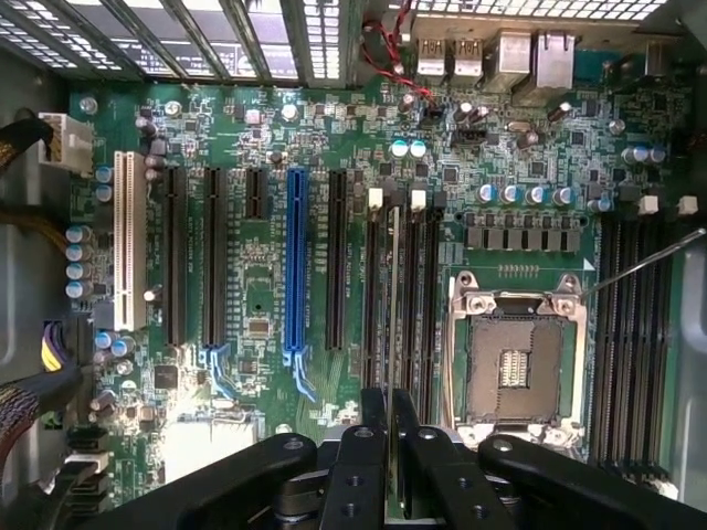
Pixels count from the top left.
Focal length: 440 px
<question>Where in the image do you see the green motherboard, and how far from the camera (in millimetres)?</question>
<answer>x=254, y=122, 219 millimetres</answer>
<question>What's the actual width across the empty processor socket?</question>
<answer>49 millimetres, roughly.</answer>
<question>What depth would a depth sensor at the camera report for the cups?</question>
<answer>This photo doesn't show any cups.</answer>
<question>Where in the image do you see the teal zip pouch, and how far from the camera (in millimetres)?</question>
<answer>There isn't a teal zip pouch in this view.</answer>
